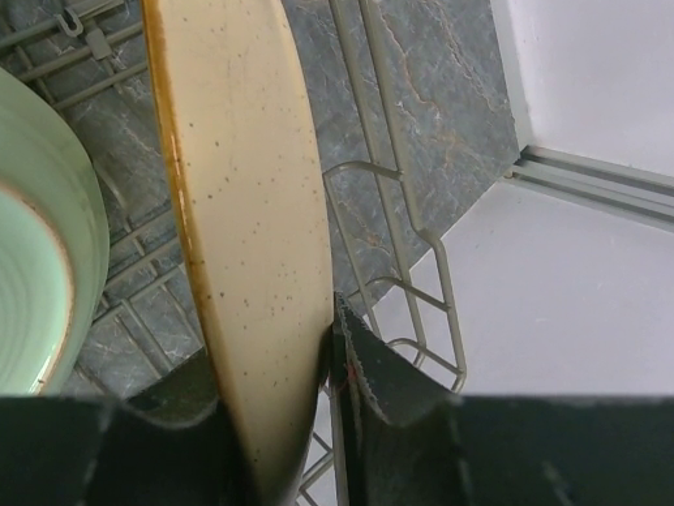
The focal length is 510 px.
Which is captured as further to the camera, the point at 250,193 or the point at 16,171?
the point at 16,171

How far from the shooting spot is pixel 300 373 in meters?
0.110

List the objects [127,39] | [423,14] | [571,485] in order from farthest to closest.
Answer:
[423,14], [127,39], [571,485]

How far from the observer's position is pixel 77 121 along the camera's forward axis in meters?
0.219

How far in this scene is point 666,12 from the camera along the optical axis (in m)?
0.324

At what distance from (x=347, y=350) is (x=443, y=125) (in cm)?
30.1

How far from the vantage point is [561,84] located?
417 millimetres

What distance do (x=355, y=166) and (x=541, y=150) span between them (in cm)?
24.1

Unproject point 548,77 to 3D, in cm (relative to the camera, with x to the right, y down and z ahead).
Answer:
(17.3, -14.4, 42.2)

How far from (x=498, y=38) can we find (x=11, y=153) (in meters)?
0.346

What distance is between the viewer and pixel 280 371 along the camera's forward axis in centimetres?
10.0

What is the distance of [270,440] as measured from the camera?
0.095 metres

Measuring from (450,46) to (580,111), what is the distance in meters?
0.144

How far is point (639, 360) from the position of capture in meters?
0.354

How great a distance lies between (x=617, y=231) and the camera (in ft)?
1.397

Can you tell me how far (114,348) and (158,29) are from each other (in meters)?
0.235

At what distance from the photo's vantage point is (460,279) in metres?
0.454

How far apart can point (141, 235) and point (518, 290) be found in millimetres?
302

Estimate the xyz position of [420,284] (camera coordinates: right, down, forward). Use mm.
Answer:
(67, 26, 418)

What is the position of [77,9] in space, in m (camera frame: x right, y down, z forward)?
(-0.109, -0.103, 0.203)

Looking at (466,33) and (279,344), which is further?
(466,33)

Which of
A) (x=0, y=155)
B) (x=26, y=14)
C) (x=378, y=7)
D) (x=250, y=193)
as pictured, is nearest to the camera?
(x=250, y=193)

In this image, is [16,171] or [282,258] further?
[16,171]
